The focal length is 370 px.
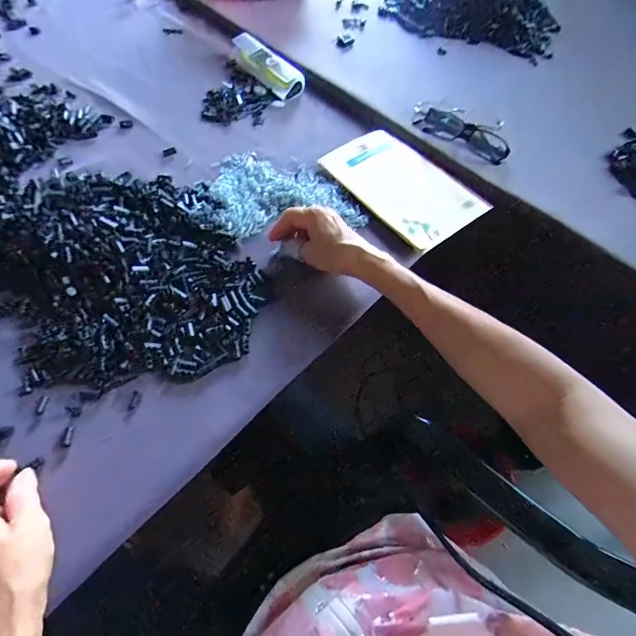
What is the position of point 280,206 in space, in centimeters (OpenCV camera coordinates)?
(-5.0, -14.7, 48.8)

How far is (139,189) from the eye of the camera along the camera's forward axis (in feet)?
1.516

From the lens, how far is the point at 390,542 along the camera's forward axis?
37.4 centimetres

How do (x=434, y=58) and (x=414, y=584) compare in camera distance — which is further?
(x=434, y=58)

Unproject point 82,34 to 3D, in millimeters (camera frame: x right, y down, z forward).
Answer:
(-436, -525, 683)

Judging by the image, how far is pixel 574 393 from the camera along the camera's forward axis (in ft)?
0.993

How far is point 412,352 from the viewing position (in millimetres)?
517

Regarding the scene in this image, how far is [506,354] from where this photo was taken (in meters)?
0.331

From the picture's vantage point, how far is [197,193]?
1.595ft

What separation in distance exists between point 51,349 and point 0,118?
0.374 meters

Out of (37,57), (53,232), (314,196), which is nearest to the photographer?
(53,232)

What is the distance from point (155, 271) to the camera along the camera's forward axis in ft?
1.347

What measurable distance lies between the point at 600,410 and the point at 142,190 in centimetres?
52.7

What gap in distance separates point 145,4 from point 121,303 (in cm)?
72.5

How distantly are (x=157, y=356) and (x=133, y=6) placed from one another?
790mm

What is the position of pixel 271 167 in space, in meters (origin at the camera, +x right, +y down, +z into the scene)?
(-0.065, -0.213, 0.523)

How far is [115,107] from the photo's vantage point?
573 mm

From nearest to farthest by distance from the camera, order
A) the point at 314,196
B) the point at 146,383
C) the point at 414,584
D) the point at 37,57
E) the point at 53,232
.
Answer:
the point at 414,584
the point at 146,383
the point at 53,232
the point at 314,196
the point at 37,57

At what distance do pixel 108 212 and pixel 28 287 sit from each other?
117 millimetres

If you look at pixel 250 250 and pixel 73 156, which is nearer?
pixel 250 250

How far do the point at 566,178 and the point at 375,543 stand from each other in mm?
1341

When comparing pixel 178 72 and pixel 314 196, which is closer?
pixel 314 196

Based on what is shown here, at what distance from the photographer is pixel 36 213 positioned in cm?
41.0
